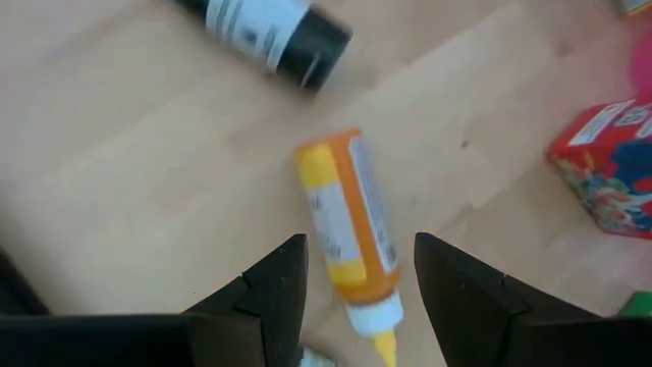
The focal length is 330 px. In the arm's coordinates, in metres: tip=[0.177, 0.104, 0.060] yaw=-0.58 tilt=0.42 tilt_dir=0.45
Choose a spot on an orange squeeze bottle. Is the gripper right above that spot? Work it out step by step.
Orange squeeze bottle: at (349, 229)
Spot straight below the gripper: (336, 232)
Offset right in the image ≈ 0.006 m
Offset up in the image ≈ 0.002 m
Image right, in the arm's axes = (cos(yaw), sin(yaw)) = (cos(-0.58), sin(-0.58)) = (0.836, -0.548)
Image up, in the arm's axes = (-sin(yaw), cos(yaw)) = (0.548, 0.836)
Move = offset right * image right + offset up * image up = 0.006 * (0.836, -0.548) + 0.002 * (0.548, 0.836) = (0.006, -0.002) m
Goal = tip + move = (0.177, 0.104) + (0.006, -0.002) = (0.183, 0.102) m
Length of the move = sqrt(0.006^2 + (-0.002)^2) = 0.006 m
Lined up (within 0.02 m)? 0.006 < 0.02, so yes
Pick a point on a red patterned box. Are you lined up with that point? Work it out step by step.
Red patterned box: at (609, 166)
Spot straight below the gripper: (336, 232)
Offset right in the image ≈ 0.141 m
Offset up in the image ≈ 0.030 m
Image right, in the arm's axes = (cos(yaw), sin(yaw)) = (cos(-0.58), sin(-0.58)) = (0.836, -0.548)
Image up, in the arm's axes = (-sin(yaw), cos(yaw)) = (0.548, 0.836)
Move = offset right * image right + offset up * image up = 0.141 * (0.836, -0.548) + 0.030 * (0.548, 0.836) = (0.134, -0.052) m
Goal = tip + move = (0.177, 0.104) + (0.134, -0.052) = (0.311, 0.052) m
Length of the move = sqrt(0.134^2 + (-0.052)^2) = 0.144 m
Lined up (within 0.02 m)? 0.144 >= 0.02, so no
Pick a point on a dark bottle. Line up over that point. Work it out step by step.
Dark bottle: at (267, 29)
Spot straight below the gripper: (336, 232)
Offset right in the image ≈ -0.029 m
Offset up in the image ≈ 0.084 m
Image right, in the arm's axes = (cos(yaw), sin(yaw)) = (cos(-0.58), sin(-0.58)) = (0.836, -0.548)
Image up, in the arm's axes = (-sin(yaw), cos(yaw)) = (0.548, 0.836)
Move = offset right * image right + offset up * image up = -0.029 * (0.836, -0.548) + 0.084 * (0.548, 0.836) = (0.022, 0.086) m
Goal = tip + move = (0.177, 0.104) + (0.022, 0.086) = (0.199, 0.190) m
Length of the move = sqrt(0.022^2 + 0.086^2) = 0.089 m
Lined up to begin with (within 0.02 m)? 0.089 >= 0.02, so no
